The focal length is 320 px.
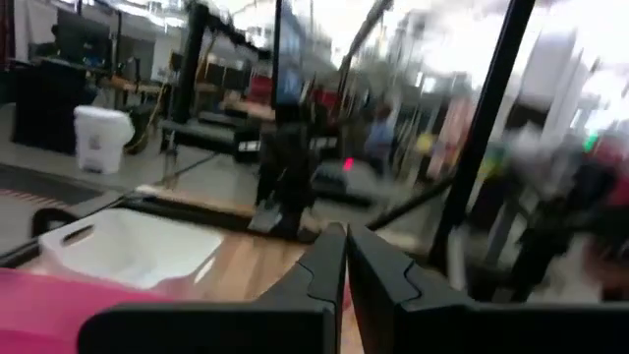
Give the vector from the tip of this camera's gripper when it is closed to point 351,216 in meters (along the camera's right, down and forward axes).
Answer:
(0.101, 0.101, 0.934)

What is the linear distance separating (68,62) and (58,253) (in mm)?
4479

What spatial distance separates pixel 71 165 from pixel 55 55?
1524mm

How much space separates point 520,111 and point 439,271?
3.664 metres

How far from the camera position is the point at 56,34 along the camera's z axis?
12.433 feet

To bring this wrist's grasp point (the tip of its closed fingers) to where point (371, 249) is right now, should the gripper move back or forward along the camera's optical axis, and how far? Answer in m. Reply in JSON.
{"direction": "back", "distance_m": 0.027}

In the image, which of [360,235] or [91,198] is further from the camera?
[91,198]

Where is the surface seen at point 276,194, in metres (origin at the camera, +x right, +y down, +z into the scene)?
(-0.090, 0.031, 0.702)

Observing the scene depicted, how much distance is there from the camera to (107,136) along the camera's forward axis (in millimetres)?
3278

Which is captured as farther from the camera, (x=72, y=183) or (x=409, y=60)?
(x=409, y=60)

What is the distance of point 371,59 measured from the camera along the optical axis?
3777mm

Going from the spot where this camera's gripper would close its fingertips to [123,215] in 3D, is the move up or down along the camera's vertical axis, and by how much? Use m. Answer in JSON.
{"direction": "down", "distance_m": 0.038}

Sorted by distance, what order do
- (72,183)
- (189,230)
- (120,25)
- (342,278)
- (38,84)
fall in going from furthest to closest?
(120,25), (38,84), (72,183), (189,230), (342,278)

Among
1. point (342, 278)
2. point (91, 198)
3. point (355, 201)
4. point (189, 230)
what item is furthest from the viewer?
point (91, 198)

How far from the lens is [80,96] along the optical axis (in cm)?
350.8

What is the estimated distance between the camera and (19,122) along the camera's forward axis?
350.2cm

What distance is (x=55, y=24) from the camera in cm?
384.0

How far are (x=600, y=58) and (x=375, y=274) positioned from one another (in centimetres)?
438.8

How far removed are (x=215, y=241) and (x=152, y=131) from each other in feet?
13.831

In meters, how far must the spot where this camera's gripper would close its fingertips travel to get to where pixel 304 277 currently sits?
0.044

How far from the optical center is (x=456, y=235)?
2.354ft

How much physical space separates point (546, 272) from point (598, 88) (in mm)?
3508

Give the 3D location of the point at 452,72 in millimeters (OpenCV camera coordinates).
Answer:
(1592, -1270, 3732)

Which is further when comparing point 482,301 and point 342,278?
point 482,301

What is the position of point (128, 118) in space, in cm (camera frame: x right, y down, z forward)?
(-201.9, -65.8, 337.3)

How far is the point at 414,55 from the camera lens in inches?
147.67

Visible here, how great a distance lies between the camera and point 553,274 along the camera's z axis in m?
0.748
